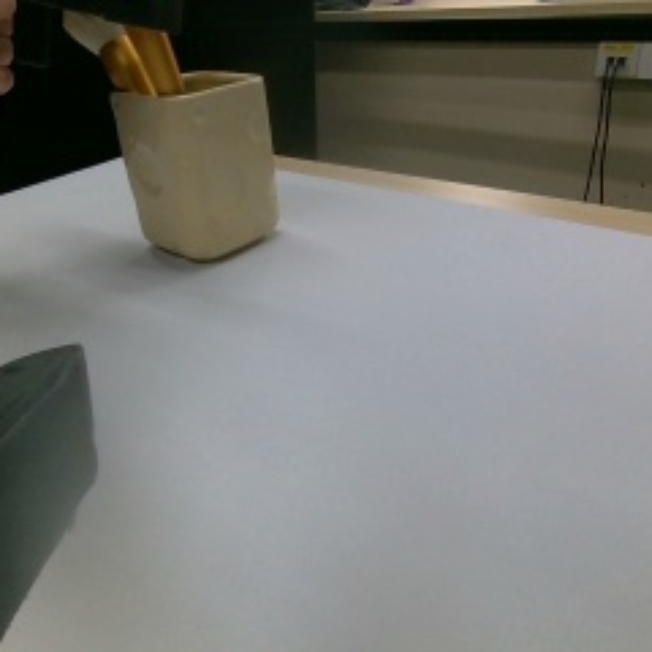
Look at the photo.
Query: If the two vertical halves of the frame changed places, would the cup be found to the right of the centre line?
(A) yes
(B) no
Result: (A) yes
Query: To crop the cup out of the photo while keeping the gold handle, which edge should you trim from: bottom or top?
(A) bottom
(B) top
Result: (A) bottom
